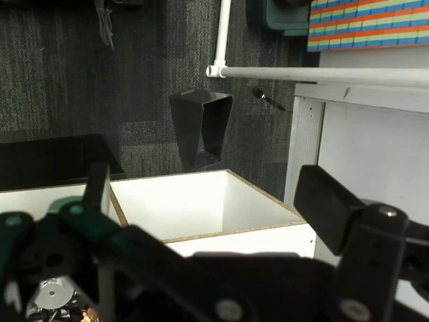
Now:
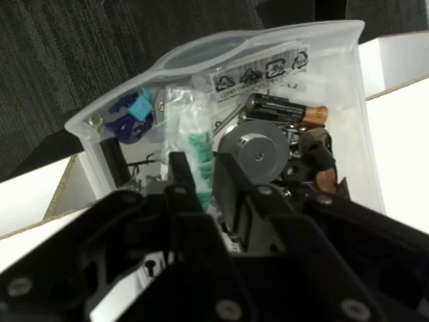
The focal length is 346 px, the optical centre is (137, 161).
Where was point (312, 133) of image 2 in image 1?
hidden
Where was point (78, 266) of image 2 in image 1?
on the gripper
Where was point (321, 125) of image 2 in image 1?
hidden
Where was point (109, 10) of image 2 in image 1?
[46, 57]
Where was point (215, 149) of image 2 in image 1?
hidden
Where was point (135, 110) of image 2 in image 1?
out of view
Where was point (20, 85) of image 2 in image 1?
out of view
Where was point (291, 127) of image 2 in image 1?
hidden
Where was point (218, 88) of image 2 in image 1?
hidden
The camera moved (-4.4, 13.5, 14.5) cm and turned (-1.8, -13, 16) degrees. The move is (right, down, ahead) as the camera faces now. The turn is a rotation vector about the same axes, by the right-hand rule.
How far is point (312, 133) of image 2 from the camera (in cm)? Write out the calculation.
Same point in image 1: hidden, so can't triangulate
Depth by eye ≈ 22.4 cm
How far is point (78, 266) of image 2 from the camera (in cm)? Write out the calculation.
Same point in image 1: it moves with the camera, so can't triangulate
Depth by eye ≈ 9.0 cm
